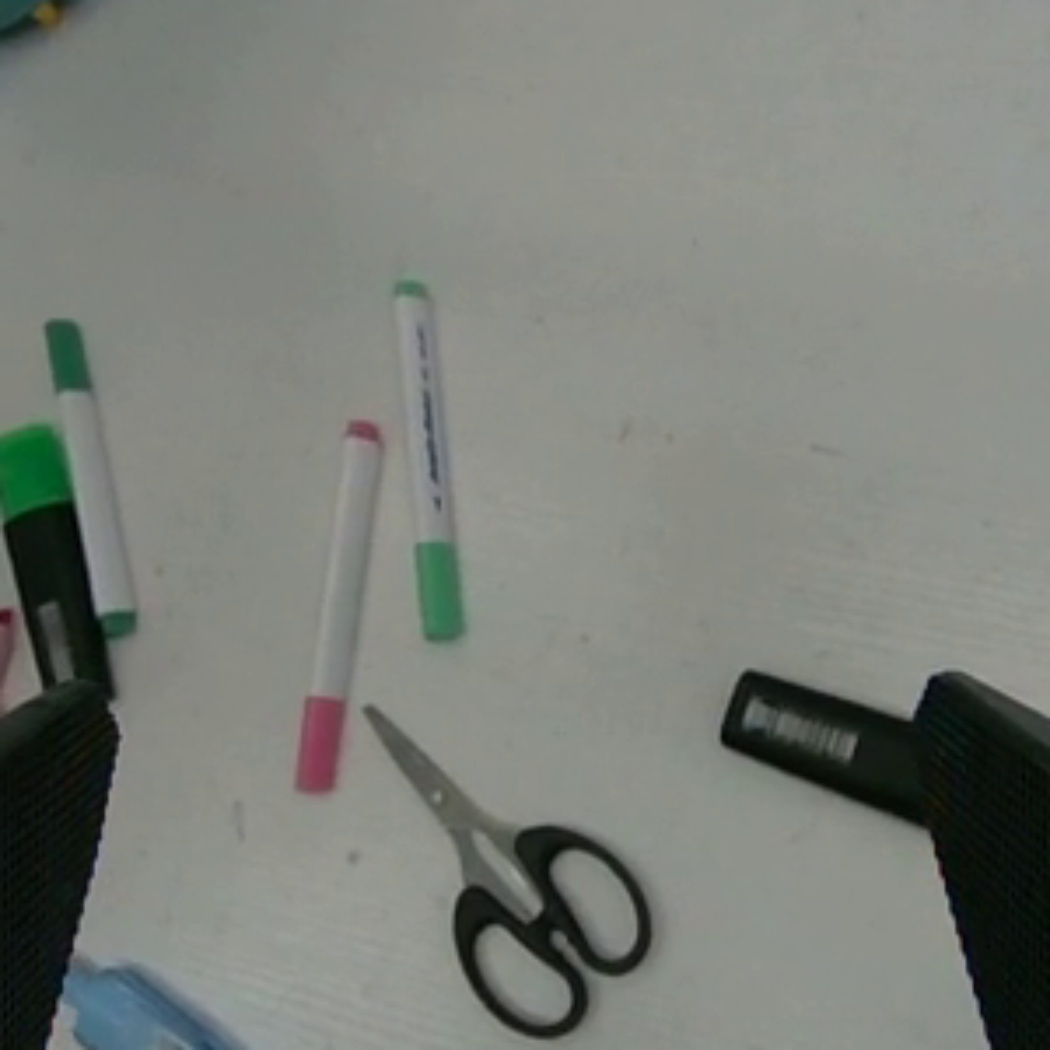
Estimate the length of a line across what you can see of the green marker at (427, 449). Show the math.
Real size ≈ 12.3 cm
Endpoints: (414, 280), (443, 639)
Apparent size = √((443 − 414)² + (639 − 280)²) = 360 px
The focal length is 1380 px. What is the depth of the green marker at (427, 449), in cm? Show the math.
Distance = focal length × real size ÷ apparent size = 1380 × 12.3 ÷ 360 = 47.1 cm
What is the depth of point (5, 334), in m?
0.524
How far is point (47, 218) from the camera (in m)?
0.531
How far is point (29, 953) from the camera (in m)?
0.123
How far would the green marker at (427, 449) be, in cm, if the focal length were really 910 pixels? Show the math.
Distance = focal length × real size ÷ apparent size = 910 × 12.3 ÷ 360 = 31.1 cm
